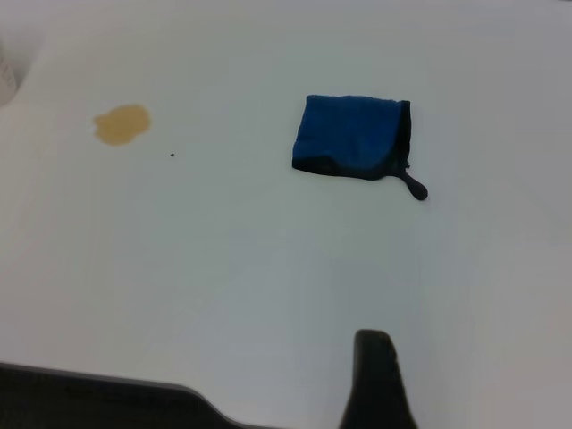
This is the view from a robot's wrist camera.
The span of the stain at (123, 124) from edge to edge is 6 centimeters.
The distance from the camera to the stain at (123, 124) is 62 centimeters.
